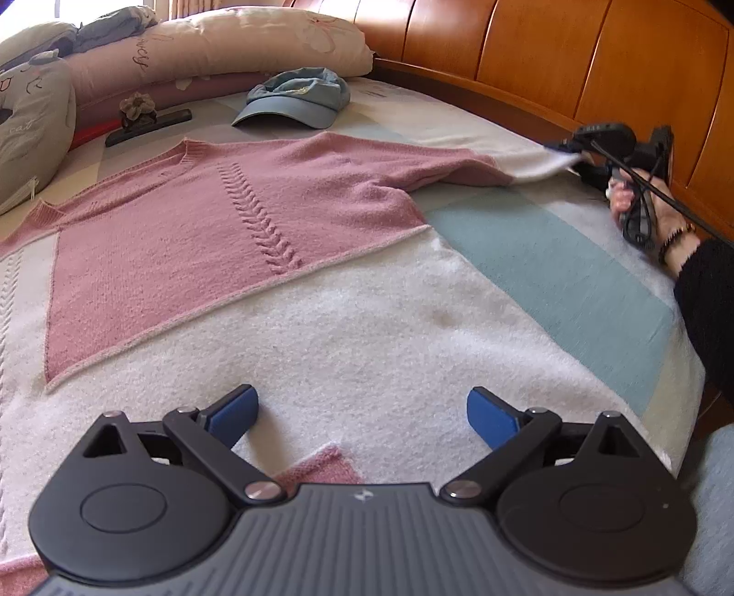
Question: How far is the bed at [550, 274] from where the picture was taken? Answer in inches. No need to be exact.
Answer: 9

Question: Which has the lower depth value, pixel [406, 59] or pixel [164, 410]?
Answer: pixel [164, 410]

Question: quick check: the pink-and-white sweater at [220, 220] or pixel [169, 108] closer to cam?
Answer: pink-and-white sweater at [220, 220]

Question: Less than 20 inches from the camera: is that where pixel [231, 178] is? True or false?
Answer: true

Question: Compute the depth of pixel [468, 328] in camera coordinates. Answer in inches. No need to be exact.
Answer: 8

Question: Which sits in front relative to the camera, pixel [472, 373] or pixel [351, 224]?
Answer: pixel [472, 373]

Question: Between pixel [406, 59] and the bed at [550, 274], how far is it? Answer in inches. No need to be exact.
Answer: 32

